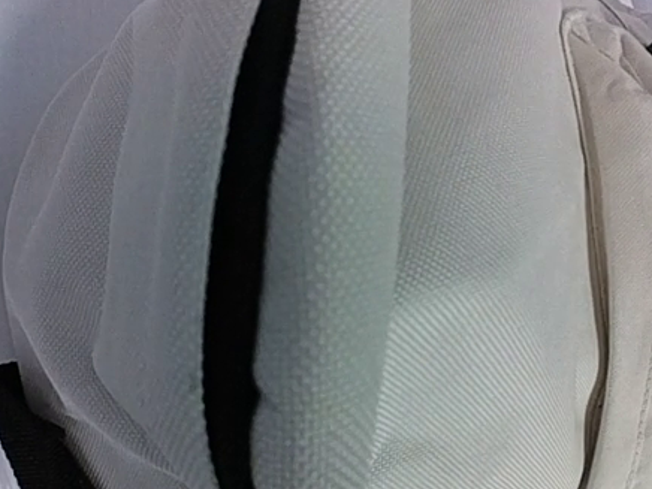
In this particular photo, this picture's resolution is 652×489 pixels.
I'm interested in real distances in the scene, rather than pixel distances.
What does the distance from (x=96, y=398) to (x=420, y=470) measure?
0.07 m

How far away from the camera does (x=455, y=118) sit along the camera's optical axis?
0.10 m

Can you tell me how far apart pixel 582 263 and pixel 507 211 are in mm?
51

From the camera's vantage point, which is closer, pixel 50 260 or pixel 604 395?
pixel 50 260

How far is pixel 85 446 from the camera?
0.10 metres

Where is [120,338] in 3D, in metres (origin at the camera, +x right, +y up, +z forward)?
(-0.032, -0.015, 0.074)

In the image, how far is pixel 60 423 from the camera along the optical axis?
0.11 m

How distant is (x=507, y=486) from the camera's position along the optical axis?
0.12 meters

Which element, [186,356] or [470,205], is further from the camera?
[470,205]

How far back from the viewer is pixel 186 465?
64 mm

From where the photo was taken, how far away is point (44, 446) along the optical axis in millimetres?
108

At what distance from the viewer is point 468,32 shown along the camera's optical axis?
113 mm

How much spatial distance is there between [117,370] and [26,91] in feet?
0.47

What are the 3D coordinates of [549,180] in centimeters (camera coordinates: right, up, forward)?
(5.7, 1.7, 12.1)

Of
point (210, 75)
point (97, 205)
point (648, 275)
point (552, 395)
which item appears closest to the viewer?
point (210, 75)

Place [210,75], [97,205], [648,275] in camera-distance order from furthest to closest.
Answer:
[648,275]
[97,205]
[210,75]

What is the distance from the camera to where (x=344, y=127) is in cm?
5.6

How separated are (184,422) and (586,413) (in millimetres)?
143

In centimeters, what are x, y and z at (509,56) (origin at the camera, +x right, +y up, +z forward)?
(4.6, 4.8, 11.7)

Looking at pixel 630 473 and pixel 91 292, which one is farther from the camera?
pixel 630 473

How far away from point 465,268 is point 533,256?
0.083 feet

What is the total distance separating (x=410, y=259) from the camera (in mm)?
91

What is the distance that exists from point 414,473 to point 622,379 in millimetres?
97
